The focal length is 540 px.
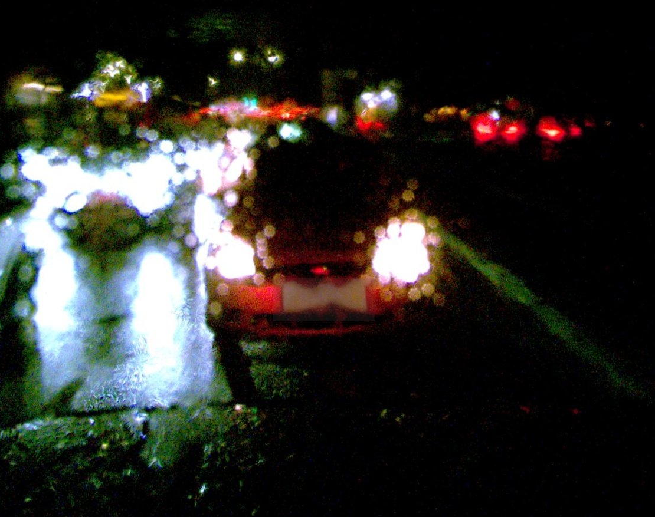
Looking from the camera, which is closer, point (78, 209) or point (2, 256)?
point (2, 256)

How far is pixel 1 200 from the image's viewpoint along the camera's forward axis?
4.46 metres

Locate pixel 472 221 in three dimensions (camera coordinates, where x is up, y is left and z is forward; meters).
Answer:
(0.54, -2.12, 7.97)

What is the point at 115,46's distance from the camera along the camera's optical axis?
71.5ft

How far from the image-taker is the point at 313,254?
149 inches

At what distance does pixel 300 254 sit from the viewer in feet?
12.4

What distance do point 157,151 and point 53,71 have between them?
58.0 ft

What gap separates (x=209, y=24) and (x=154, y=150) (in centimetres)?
943

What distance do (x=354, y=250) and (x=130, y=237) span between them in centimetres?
551

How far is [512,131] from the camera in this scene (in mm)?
24283

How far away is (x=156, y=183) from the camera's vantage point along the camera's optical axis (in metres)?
8.44

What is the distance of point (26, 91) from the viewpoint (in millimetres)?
21234

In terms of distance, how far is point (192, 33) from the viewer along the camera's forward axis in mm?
19203

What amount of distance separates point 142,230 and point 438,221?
4593 mm

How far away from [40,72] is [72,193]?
59.1 ft

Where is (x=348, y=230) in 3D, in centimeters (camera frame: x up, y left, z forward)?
(21, -16, 403)

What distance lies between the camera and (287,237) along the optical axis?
3962 millimetres

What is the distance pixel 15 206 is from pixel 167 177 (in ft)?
13.3

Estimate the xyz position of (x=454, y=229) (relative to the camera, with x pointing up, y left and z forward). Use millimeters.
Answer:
(402, -1761, 7567)
